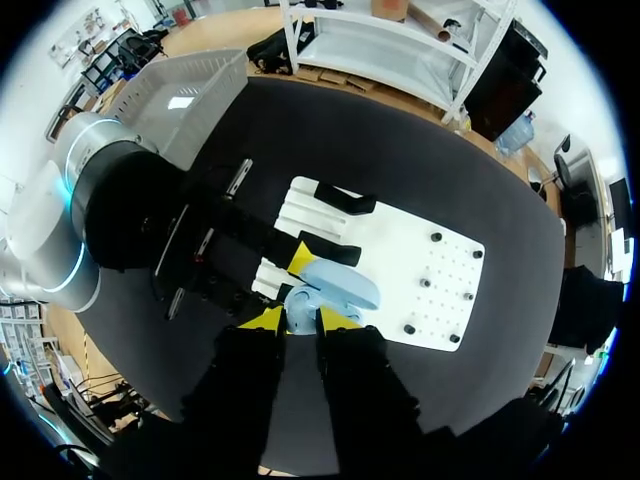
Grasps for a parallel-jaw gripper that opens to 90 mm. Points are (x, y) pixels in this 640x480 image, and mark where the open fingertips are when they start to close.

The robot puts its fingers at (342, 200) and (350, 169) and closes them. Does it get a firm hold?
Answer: No

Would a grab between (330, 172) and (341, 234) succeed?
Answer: Yes

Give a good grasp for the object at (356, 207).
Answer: [[337, 220], [347, 187]]

